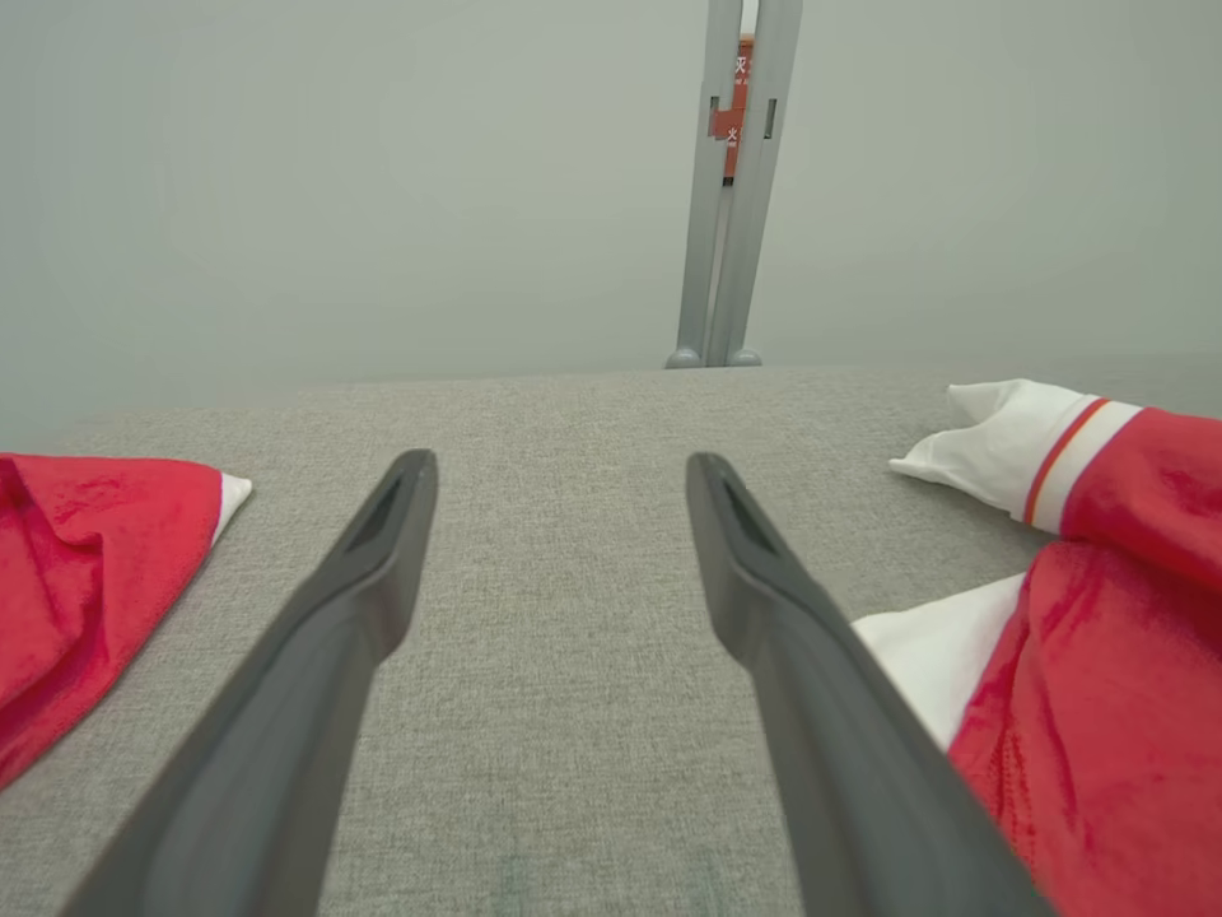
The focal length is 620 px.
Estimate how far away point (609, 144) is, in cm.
59.8
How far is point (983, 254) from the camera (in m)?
0.659
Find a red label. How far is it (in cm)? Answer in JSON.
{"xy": [732, 121], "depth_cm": 59.0}
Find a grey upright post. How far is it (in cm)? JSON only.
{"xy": [714, 255], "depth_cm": 66.2}
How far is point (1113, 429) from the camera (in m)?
0.216
